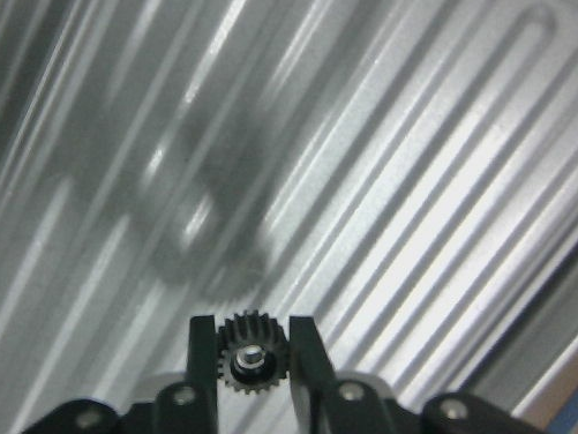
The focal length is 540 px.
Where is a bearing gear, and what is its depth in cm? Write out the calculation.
Pixel: (252, 342)
Endpoints: (253, 312), (253, 390)
Apparent size = 390 − 312 = 78 px
Physical size ≈ 2.0 cm
Distance from the camera = focal length × physical size / apparent size = 540 × 2.0 / 78 = 13.8 cm
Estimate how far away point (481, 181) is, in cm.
16.3
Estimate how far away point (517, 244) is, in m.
0.17
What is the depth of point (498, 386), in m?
0.19
